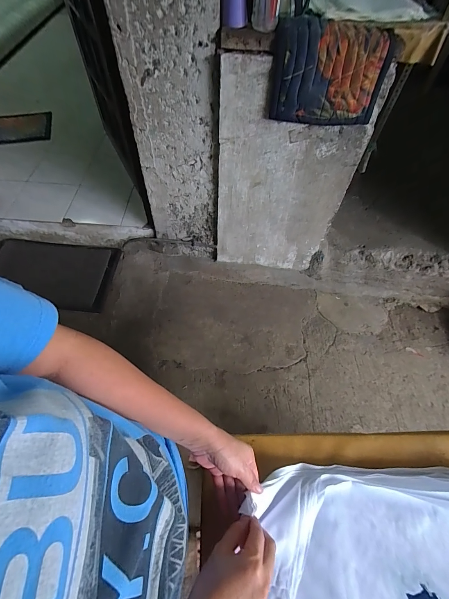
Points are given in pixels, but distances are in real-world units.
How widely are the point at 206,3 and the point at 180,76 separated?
7.22 inches

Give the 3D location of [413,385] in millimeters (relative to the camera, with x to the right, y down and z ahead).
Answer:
(930, 424, 1409)

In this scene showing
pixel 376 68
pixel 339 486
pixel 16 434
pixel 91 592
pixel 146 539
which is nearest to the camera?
pixel 16 434

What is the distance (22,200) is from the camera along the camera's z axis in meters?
1.58

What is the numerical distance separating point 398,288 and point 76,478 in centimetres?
184.7

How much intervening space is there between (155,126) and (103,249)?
2.547 feet

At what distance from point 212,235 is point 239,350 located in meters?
0.58

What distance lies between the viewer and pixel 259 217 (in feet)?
4.34

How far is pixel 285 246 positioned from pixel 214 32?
87.6 centimetres

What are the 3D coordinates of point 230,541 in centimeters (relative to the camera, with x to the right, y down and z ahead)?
(0.8, 29.8, 35.4)

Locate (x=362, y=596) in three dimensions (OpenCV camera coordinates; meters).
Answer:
(0.194, 0.417, 0.401)

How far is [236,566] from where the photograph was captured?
12.55 inches

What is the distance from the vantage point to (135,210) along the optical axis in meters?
1.55

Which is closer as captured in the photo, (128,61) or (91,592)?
(91,592)

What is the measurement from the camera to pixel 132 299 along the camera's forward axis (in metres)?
1.46

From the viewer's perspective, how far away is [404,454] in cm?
49.9

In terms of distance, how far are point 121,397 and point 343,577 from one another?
41.5cm

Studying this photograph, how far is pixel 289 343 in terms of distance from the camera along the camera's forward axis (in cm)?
144.8

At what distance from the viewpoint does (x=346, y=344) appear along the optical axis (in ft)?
4.91

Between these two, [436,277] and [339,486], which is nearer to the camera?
[339,486]

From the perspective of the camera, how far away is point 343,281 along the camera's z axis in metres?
1.64

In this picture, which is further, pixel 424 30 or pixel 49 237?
pixel 49 237

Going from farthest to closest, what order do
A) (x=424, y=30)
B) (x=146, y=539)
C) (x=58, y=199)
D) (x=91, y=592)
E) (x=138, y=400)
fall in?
(x=58, y=199), (x=424, y=30), (x=138, y=400), (x=146, y=539), (x=91, y=592)
